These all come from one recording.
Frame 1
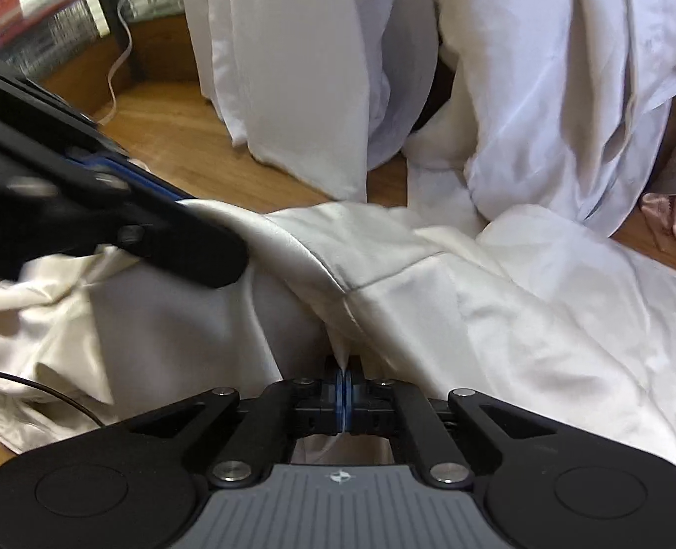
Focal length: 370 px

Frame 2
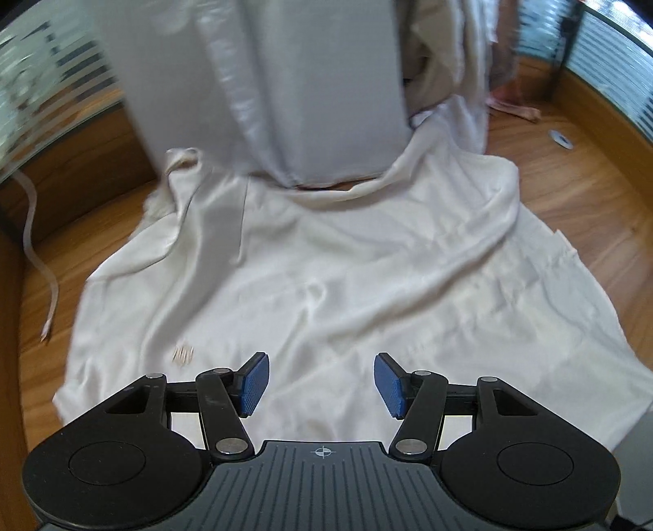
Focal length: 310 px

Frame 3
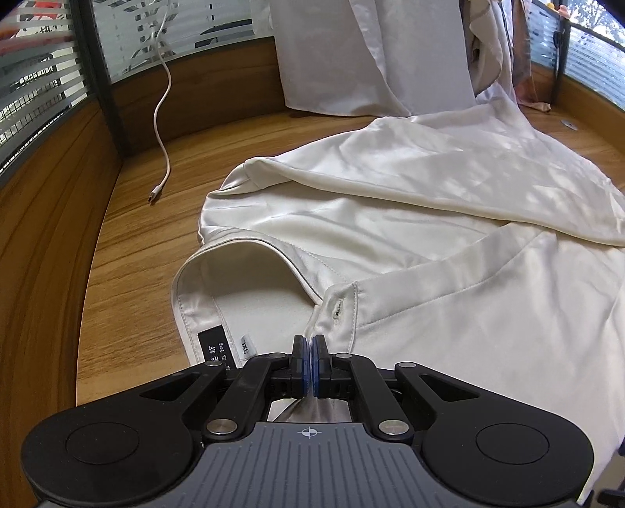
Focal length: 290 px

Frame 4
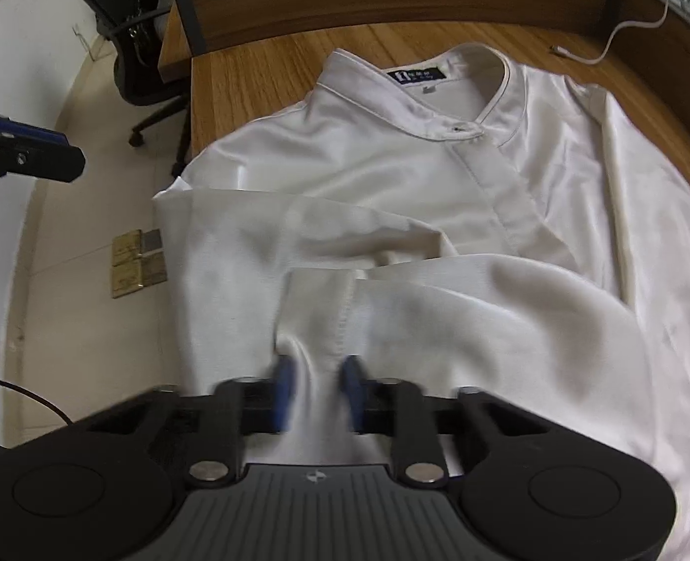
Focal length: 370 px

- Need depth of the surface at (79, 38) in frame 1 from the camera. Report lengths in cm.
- Approximately 45.9 cm
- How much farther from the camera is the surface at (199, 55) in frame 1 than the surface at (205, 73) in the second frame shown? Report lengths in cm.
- 17.2 cm
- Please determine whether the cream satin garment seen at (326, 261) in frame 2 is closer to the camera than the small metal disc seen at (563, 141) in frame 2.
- Yes
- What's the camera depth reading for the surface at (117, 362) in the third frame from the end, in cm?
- Approximately 24.0 cm
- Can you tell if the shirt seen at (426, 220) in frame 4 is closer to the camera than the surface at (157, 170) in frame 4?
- Yes
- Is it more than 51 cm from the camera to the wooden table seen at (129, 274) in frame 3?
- No
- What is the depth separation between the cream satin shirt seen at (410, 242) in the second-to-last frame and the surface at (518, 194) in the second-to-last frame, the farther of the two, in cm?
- Approximately 3.3 cm
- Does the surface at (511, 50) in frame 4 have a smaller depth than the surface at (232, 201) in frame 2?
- No
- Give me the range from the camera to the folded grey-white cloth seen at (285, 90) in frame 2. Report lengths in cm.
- Approximately 25.4 cm
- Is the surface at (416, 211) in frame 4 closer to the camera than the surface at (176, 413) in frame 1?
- No
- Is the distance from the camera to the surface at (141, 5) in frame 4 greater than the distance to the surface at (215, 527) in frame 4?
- Yes
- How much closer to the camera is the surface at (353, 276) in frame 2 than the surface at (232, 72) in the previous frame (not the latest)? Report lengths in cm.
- 8.3 cm
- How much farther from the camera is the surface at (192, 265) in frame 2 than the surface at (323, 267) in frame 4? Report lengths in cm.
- 6.2 cm
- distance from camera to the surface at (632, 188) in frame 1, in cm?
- Approximately 24.6 cm
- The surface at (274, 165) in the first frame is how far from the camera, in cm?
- Approximately 36.6 cm
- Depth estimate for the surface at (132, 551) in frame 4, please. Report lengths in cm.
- Approximately 3.2 cm
